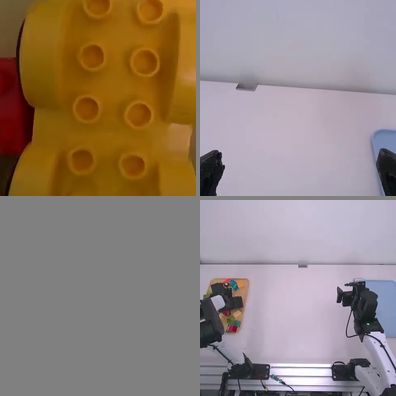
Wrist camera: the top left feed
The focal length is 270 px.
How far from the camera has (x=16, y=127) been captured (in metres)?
0.089

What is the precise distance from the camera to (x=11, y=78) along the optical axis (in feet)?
0.295

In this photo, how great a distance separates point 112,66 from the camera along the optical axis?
0.269ft

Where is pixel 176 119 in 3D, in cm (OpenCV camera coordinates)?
(2.4, 0.6, 8.0)

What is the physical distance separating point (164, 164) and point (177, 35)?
0.039 metres

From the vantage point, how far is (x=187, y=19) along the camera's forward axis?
0.250ft

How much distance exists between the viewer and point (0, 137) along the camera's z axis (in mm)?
90

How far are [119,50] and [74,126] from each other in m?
0.027

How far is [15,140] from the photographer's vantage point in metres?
0.090

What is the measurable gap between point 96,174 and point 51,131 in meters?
0.019

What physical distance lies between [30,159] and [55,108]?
17 mm

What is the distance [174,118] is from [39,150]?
0.042 meters

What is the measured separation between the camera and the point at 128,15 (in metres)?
0.081

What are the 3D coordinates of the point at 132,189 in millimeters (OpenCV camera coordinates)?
(11, 28, 83)

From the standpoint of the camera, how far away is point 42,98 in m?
0.083

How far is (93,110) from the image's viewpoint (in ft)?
0.273

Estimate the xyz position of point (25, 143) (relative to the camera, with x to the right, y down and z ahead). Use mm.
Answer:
(-24, 15, 91)

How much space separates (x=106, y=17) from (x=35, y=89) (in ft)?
0.097
